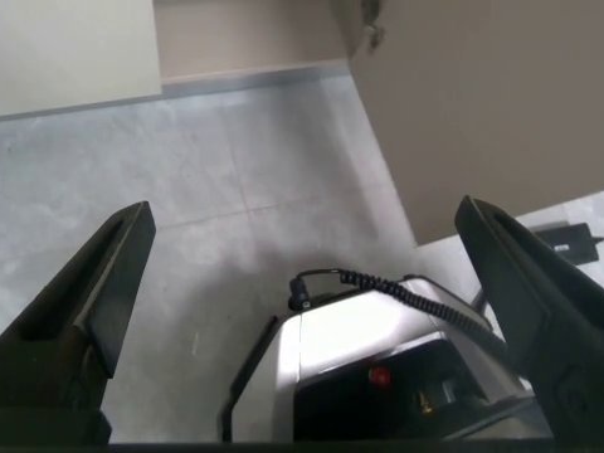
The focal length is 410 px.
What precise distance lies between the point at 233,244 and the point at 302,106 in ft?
1.107

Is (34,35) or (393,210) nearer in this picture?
(34,35)

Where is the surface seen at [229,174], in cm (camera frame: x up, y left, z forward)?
(10.4, 14.7, 81.2)

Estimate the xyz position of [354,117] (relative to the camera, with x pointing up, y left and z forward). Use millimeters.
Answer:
(238, -112, 907)

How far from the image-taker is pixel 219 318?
0.746 m

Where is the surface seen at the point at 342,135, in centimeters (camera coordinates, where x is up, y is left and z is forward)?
(19.6, -8.6, 89.0)

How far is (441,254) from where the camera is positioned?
2.933 feet

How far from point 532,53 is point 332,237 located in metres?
0.466

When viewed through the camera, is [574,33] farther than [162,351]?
No

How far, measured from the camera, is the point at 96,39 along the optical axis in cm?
49.1

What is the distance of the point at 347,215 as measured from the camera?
85.3cm

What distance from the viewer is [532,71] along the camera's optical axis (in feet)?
1.578

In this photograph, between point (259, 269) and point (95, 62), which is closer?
point (95, 62)

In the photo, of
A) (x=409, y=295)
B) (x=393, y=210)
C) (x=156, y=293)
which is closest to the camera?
(x=409, y=295)

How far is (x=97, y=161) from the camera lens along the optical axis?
753 mm

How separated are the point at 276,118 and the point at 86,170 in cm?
39.0

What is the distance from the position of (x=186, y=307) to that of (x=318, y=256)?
275 millimetres

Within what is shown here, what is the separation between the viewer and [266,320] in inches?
30.16

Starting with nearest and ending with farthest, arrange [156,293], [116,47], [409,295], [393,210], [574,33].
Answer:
[574,33] < [116,47] < [409,295] < [156,293] < [393,210]

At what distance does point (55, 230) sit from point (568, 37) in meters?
0.795

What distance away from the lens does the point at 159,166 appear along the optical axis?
782mm

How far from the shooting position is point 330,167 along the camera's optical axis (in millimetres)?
868

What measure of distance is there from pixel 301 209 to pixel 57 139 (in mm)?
488
